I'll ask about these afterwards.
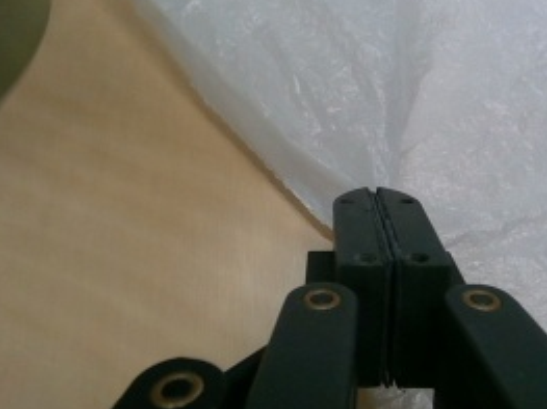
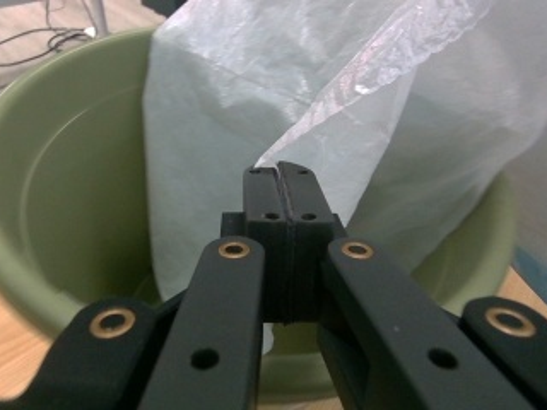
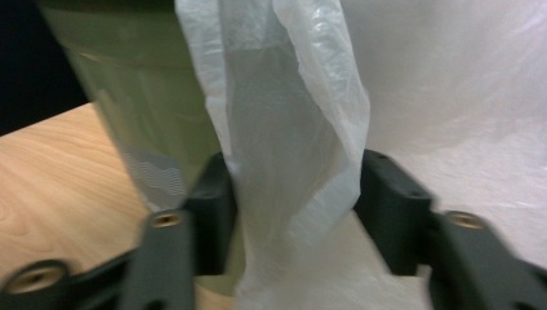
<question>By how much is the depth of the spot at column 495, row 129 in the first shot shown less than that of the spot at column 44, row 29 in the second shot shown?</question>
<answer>1734 mm</answer>
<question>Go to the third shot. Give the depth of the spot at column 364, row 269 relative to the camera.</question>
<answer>roughly 208 mm</answer>
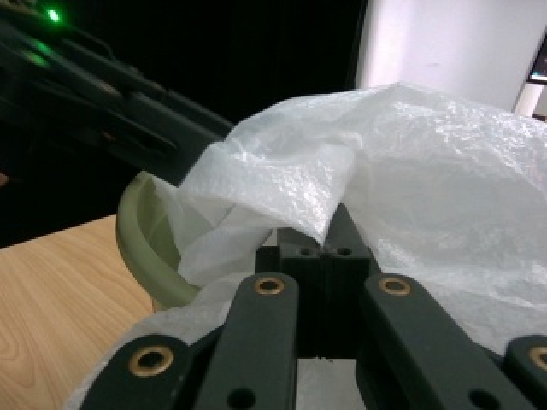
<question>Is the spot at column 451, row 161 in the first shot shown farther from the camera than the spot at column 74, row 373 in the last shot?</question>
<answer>no</answer>
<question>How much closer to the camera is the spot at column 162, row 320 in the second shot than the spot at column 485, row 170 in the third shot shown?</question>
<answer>231 mm</answer>
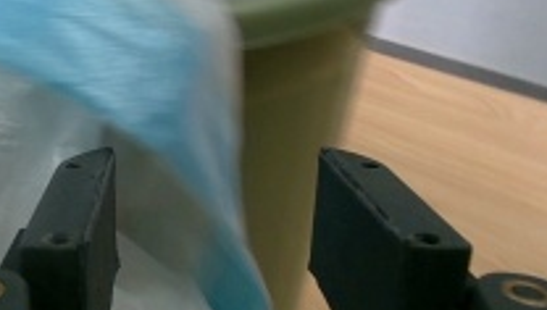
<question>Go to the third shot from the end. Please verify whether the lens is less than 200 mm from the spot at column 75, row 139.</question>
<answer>no</answer>
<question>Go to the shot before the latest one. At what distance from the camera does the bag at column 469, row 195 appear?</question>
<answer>roughly 128 mm</answer>
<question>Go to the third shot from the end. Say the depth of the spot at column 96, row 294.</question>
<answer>roughly 61 mm</answer>
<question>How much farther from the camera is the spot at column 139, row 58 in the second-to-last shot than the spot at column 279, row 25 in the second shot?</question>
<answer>1021 mm</answer>
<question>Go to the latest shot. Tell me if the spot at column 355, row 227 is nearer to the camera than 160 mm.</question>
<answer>yes</answer>
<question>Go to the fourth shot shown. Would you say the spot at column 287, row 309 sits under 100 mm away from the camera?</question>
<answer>yes</answer>
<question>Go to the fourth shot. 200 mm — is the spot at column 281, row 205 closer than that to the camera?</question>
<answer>yes</answer>
